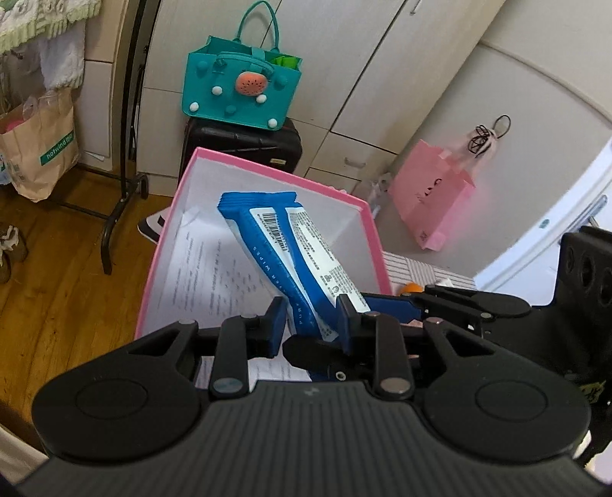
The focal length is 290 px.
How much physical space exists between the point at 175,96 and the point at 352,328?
0.97m

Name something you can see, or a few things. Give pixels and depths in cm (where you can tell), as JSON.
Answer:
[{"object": "black clothes rack", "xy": [122, 160], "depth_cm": 72.4}, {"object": "open pink box", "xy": [268, 169], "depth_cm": 28.7}, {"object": "brown paper bag", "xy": [38, 153]}, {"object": "teal felt bag", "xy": [240, 88], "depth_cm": 63.1}, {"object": "pink paper bag", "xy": [432, 199], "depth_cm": 85.7}, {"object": "black suitcase", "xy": [238, 149]}]

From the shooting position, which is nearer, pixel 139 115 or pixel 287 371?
pixel 287 371

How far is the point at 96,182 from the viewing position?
1.01m

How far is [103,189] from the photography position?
100.9 centimetres

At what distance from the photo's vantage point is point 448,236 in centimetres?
85.4

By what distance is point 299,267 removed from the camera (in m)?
0.16

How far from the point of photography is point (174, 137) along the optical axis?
36.26 inches

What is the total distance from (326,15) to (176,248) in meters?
0.81

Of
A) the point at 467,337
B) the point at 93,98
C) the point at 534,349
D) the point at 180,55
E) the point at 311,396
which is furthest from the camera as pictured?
the point at 93,98

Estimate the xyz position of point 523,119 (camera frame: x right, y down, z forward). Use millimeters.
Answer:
(644, -351, 623)

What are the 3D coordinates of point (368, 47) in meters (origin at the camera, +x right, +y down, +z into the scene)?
(0.194, -0.620, 0.779)

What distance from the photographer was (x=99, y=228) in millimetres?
898

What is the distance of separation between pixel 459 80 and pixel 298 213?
43.74 inches

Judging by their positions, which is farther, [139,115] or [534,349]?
[139,115]

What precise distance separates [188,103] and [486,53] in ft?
3.49

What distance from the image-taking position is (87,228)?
0.87 m

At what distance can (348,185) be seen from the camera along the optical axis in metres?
1.28
